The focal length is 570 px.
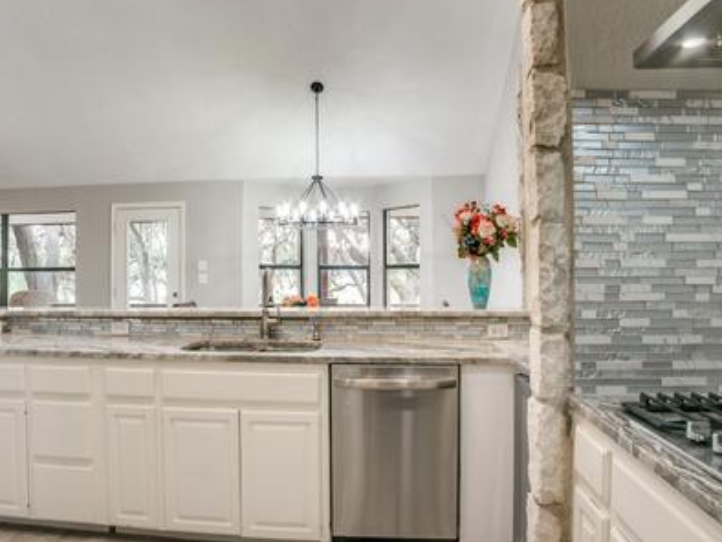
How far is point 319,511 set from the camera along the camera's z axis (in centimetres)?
247

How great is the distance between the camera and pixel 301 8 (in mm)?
4279

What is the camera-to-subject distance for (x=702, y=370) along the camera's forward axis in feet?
5.50

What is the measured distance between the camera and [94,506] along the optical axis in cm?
249

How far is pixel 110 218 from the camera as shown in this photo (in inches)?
259

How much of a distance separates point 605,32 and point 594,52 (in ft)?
0.20

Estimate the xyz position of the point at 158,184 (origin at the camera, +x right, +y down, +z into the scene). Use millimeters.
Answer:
(-2434, -1043, 6578)

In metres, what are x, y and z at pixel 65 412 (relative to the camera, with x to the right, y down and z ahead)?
(-1.37, 0.66, 2.47)

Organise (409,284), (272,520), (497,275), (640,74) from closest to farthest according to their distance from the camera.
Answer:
(640,74) → (272,520) → (497,275) → (409,284)

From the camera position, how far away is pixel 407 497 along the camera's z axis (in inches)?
98.8

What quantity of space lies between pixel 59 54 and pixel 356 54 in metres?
2.49

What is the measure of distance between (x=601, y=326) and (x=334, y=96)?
4076 mm

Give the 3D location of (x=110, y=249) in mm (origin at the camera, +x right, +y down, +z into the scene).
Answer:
(-3050, -258, 6600)

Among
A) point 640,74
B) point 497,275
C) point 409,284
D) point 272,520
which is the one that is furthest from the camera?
point 409,284

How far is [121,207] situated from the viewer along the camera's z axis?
6.59 meters

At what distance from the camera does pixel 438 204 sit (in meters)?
6.70

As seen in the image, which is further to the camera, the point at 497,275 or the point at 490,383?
the point at 497,275

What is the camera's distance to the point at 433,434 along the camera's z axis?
8.23ft

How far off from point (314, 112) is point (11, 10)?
2691mm

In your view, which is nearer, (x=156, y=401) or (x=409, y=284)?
(x=156, y=401)

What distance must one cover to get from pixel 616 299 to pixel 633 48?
0.69m

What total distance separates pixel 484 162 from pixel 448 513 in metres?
4.58

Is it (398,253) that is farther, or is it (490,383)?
(398,253)
